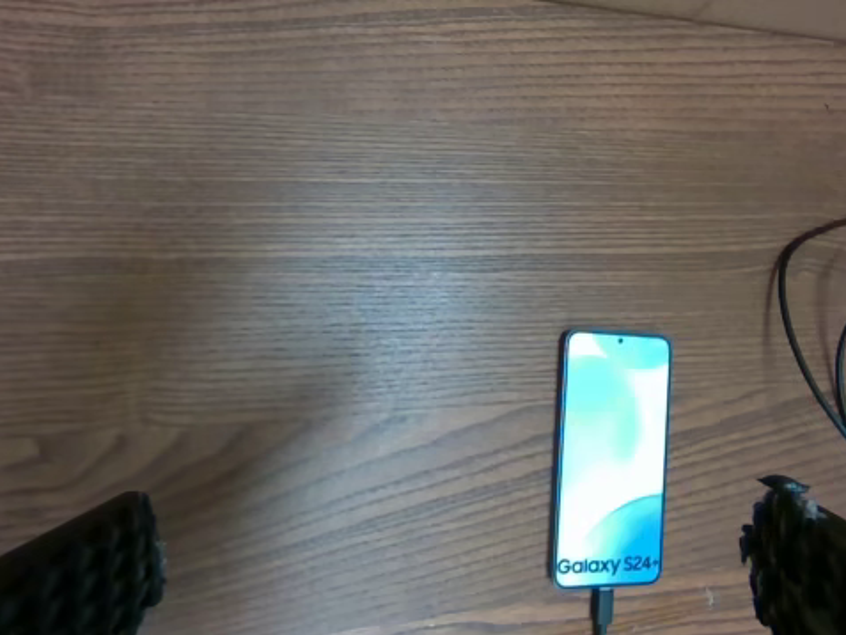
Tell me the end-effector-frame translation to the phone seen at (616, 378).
Right 11.1 centimeters, down 11.9 centimeters and forward 23.6 centimeters

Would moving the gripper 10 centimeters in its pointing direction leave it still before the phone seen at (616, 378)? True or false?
true

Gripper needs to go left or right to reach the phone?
Right!

